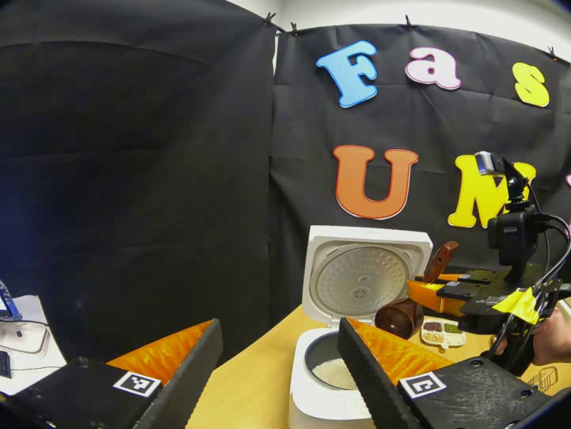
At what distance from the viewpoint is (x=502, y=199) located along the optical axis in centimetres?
62.8

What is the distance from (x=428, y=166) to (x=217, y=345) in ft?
2.82

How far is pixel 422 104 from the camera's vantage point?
2.416ft

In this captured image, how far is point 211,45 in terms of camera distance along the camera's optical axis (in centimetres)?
66.9

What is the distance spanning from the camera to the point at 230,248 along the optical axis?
0.87 metres

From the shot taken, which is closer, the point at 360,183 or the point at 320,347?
the point at 320,347

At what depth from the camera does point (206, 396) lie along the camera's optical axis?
1.092 ft

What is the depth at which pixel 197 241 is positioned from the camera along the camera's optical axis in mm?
769

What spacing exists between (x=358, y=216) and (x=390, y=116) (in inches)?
17.02

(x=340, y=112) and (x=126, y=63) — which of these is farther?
(x=340, y=112)

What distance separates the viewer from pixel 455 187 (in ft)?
2.34

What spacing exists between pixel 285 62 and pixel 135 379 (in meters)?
1.18

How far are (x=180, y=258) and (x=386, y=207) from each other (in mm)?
703

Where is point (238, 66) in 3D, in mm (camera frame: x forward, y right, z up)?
(780, -177, 625)

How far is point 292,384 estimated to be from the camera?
12.08 inches

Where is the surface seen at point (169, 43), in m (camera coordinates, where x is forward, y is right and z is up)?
(0.547, -0.366, 0.601)

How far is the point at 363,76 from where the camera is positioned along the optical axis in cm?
81.0

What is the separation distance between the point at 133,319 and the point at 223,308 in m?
0.35

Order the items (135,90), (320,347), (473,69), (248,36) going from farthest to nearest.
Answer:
(248,36) → (473,69) → (135,90) → (320,347)

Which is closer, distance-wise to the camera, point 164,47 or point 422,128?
point 164,47

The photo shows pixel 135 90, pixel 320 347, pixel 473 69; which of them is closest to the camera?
pixel 320 347

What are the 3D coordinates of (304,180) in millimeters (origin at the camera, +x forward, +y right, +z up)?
(928, 71, 144)

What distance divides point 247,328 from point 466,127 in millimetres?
1225
